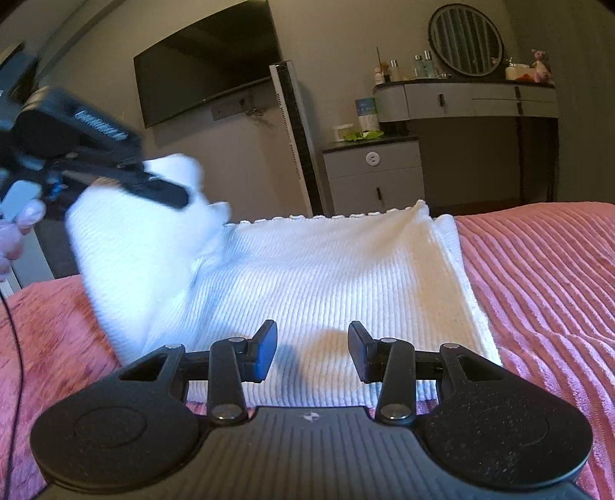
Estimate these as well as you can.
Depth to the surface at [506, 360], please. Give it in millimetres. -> 127 millimetres.
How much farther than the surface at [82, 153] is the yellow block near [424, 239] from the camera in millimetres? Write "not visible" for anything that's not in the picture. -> not visible
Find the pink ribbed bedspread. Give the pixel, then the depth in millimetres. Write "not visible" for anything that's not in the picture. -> [546, 262], 187 millimetres
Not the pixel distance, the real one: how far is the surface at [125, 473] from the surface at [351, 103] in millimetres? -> It comes to 1541 millimetres.
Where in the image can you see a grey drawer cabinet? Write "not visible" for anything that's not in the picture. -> [375, 173]
